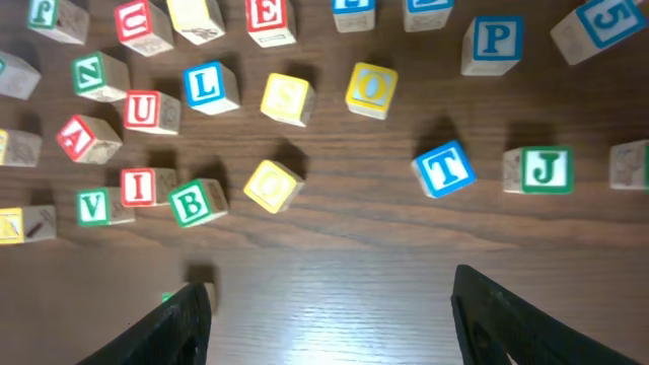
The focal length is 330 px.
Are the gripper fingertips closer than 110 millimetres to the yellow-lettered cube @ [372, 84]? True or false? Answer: False.
